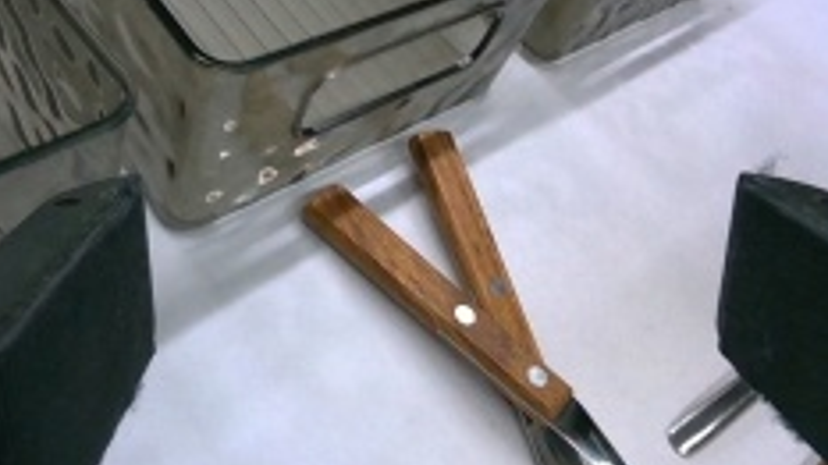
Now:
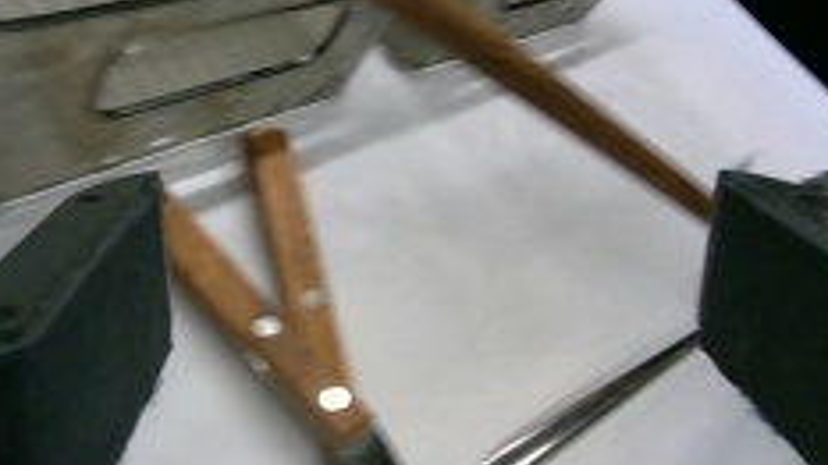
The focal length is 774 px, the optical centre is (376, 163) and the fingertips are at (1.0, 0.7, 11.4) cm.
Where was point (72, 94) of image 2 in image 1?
[283, 117]
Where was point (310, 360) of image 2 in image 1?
[508, 343]
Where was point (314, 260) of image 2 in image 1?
[492, 250]
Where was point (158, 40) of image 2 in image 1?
[351, 63]
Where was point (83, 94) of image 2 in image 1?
[291, 116]
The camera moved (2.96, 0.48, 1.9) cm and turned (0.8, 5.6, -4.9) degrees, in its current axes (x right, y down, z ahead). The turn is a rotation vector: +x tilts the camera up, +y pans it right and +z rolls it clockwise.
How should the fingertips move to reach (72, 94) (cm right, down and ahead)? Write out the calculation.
Same point in image 1: (283, 117)
Lens distortion: small
With the camera's turn undone = (283, 117) rotated by (-0.8, -5.6, 4.9) degrees = (209, 116)
Shift in x = 209 − 72 = 137 px
Pixels from centre = 209 − 376 = -167 px
Depth = (focal length × move right − pixels from centre × move ahead) ÷ shift = (774 × 2.96 − (-167) × 1.9) ÷ 137 = (2291.04 − (-317.3)) ÷ 137 = 2608.34 ÷ 137 = 19.0 cm
Right of the camera = (x − centre x) × depth ÷ focal length = (72 − 376) × 19.0 ÷ 774 = -7.5 cm
Down from the camera = (y − centre y) × depth ÷ focal length = (94 − 163) × 19.0 ÷ 774 = -1.7 cm
From the fingertips = (right, down, depth) − fingertips = (-7.5, -1.7, 19.0) − (1.0, 0.7, 11.4) = (-8.5, -2.4, 7.6) cm
Would closing now pinch that exact spot? no
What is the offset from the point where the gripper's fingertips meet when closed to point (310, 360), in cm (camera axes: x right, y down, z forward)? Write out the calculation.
Same point in image 1: (508, 343)
Lens distortion: small
With the camera's turn undone = (508, 343) rotated by (-0.8, -5.6, 4.9) degrees = (415, 360)
Shift in x = 415 − 310 = 105 px
Pixels from centre = 415 − 376 = 39 px
Depth = (focal length × move right − pixels from centre × move ahead) ÷ shift = (774 × 2.96 − 39 × 1.9) ÷ 105 = (2291.04 − 74.1) ÷ 105 = 2216.94 ÷ 105 = 21.1 cm
Right of the camera = (x − centre x) × depth ÷ focal length = (310 − 376) × 21.1 ÷ 774 = -1.8 cm
Down from the camera = (y − centre y) × depth ÷ focal length = (360 − 163) × 21.1 ÷ 774 = 5.4 cm
From the fingertips = (right, down, depth) − fingertips = (-1.8, 5.4, 21.1) − (1.0, 0.7, 11.4) = (-2.8, 4.7, 9.7) cm
Would closing now pinch that exact spot? no
